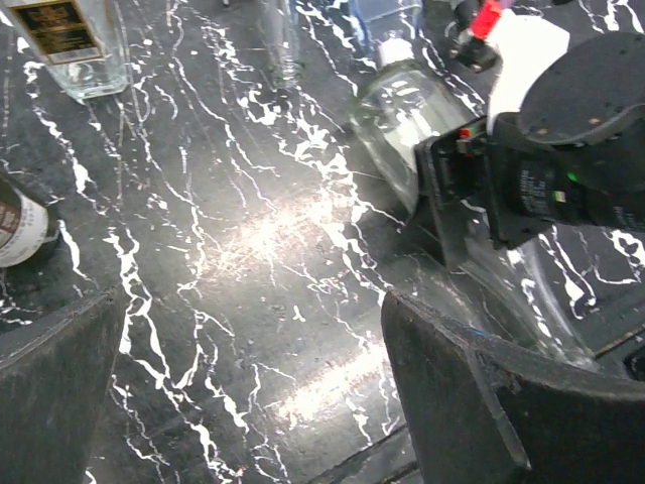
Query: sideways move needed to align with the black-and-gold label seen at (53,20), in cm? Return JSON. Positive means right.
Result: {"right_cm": -15}
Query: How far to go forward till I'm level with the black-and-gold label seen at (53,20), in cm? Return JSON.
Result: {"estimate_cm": 25}
